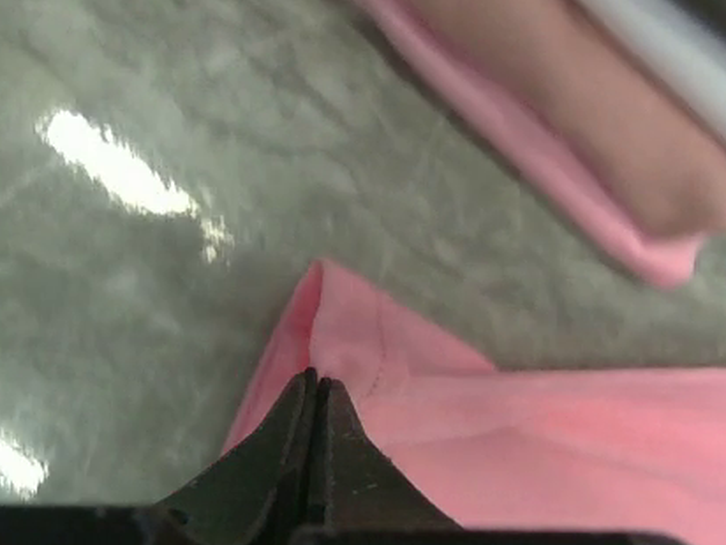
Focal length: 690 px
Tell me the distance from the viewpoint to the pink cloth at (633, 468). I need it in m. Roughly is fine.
0.23 metres
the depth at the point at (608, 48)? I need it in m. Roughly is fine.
0.16 metres
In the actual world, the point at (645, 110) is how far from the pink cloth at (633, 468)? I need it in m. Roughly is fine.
0.12 metres
